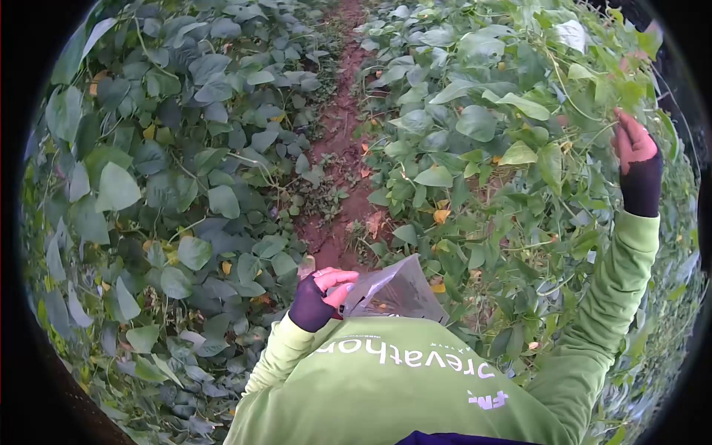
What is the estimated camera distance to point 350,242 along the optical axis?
139.5cm

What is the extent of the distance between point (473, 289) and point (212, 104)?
1.06 metres

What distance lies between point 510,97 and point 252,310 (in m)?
1.18

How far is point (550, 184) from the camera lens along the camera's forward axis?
29.7 cm

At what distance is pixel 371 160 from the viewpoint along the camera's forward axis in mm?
1166

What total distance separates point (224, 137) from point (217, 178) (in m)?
0.22

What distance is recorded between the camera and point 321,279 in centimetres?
35.4

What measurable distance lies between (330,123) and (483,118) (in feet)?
4.75

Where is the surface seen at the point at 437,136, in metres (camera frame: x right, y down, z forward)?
(0.181, -0.218, 0.551)

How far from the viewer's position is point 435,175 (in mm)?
544

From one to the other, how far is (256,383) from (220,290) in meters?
0.53

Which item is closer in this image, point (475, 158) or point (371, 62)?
point (475, 158)

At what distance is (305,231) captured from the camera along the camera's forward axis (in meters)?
1.39

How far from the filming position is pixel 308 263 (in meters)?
1.20

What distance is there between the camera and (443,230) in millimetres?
805

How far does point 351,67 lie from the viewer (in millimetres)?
1863

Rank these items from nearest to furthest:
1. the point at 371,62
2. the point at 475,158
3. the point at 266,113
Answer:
the point at 475,158
the point at 266,113
the point at 371,62

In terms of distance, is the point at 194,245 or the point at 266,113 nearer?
the point at 194,245

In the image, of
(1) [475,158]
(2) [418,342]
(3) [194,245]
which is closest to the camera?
(2) [418,342]

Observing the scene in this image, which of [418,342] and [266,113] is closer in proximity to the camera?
[418,342]

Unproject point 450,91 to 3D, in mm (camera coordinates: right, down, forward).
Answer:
(194, -304, 455)

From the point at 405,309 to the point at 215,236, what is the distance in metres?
0.65

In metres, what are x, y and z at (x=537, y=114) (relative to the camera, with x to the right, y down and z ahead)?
(0.247, -0.155, 0.238)
